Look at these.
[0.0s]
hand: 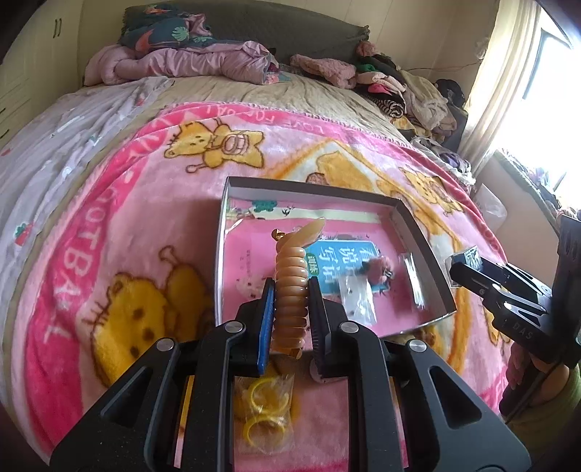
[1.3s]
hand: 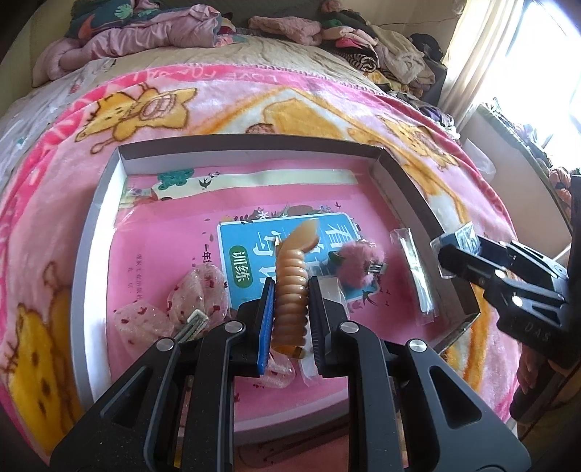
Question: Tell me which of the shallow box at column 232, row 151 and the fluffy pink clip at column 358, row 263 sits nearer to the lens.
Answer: fluffy pink clip

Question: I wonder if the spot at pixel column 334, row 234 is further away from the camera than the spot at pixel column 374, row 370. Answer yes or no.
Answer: yes

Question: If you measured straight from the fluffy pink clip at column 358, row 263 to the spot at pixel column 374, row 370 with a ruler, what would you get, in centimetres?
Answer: 10.4

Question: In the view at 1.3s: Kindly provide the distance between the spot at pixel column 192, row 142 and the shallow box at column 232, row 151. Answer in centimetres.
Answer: 4.2

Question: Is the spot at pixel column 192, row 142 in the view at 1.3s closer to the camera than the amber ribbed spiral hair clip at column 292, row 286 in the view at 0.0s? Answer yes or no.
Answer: no

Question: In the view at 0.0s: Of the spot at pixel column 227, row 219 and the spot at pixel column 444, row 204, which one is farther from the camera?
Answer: spot at pixel column 444, row 204

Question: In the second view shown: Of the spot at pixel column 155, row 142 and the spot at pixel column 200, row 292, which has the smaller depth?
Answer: spot at pixel column 200, row 292

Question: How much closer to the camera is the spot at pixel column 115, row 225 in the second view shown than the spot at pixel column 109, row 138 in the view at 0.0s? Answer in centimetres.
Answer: 23.3

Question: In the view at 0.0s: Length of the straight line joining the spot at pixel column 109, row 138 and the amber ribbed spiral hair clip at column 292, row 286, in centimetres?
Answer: 57.8

